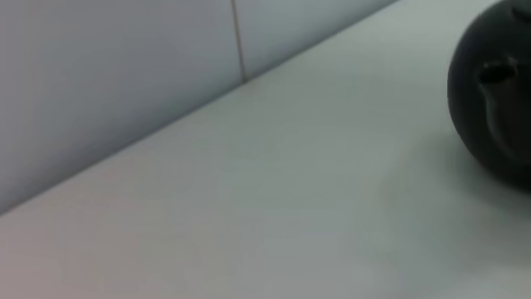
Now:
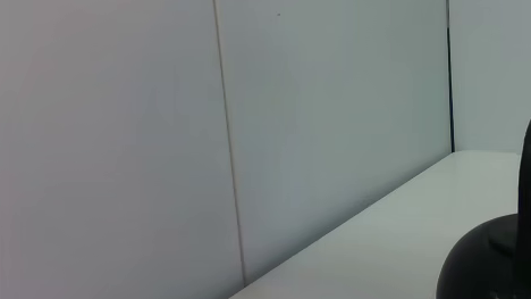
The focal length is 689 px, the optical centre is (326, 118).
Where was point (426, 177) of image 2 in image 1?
out of view
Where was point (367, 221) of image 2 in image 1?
[375, 25]
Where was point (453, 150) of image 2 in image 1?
out of view
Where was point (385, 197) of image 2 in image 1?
[396, 3]
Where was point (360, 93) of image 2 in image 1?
out of view
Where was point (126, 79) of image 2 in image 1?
out of view
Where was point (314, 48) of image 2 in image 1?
out of view
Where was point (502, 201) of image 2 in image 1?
hidden
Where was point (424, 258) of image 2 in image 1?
[436, 58]
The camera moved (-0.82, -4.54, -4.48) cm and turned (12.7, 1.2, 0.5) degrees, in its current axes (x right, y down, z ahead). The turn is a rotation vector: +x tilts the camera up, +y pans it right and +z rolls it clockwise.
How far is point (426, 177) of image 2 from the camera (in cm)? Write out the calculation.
Match in image 1: out of view, so can't triangulate
Depth: about 78.6 cm
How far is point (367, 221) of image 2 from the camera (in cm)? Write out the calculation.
Match in image 1: (375, 25)
Lens distortion: small
Without the rotation = (375, 25) rotated by (-12.7, -1.2, -0.5) degrees = (360, 178)
Shift in y = 178 - 221 = -43 px
Pixels from centre = 178 - 118 = 60 px
Depth = (focal length * move down - pixels from centre * move ahead) / shift = (689 * (-4.54) - 60 * (-4.48)) / (-43) = (-3128.06 - (-268.8)) / (-43) = -2859.26 / (-43) = 66.5 cm
